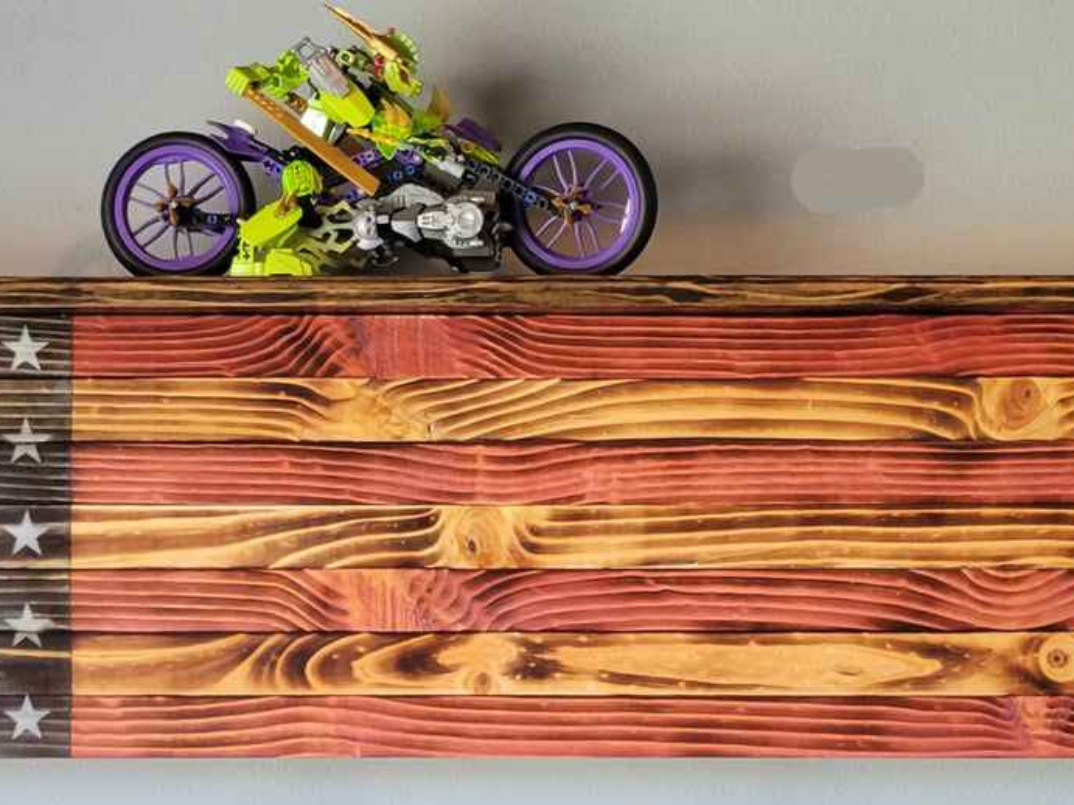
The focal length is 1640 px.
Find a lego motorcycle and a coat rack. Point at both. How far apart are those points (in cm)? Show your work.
Lego motorcycle: at (370, 181), depth: about 96.4 cm
Coat rack: at (415, 622), depth: about 95.3 cm
Difference in the image plane: about 26.0 cm
Depth difference = 96.4 - 95.3 = 1.1 cm
Straight-line distance = sqrt(difference in the image plane^2 + depth difference^2) = sqrt(26.0^2 + 1.1^2) = 26.0 cm
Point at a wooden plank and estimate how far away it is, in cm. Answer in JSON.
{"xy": [460, 289], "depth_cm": 93.9}
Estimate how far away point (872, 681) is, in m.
0.95
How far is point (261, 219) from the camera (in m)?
0.97
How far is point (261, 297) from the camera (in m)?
0.94
